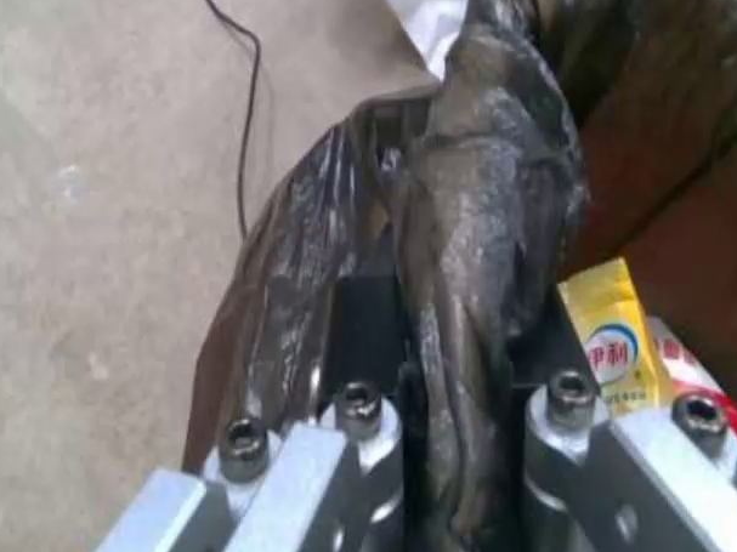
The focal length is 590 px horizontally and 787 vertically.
**Question:** I'd like the distance from the camera to the spot at (259,123). Report lengths in mm.
**Answer:** 818

**Question:** Give the depth of the spot at (79,195) relative to the camera. Report lengths in mm.
**Answer:** 767

**Question:** what depth is the spot at (158,113) at
Report lengths in mm.
**Answer:** 844

**Question:** What's the distance to the spot at (28,9) from the camera position in mm?
**Answer:** 1015

**Question:** I'm trying to figure out if the spot at (107,168) or the spot at (140,439) is closer to the camera. Which?
**Answer:** spot at (140,439)

**Question:** Could you estimate how far the spot at (129,289) is from the camera in mm?
**Answer:** 685

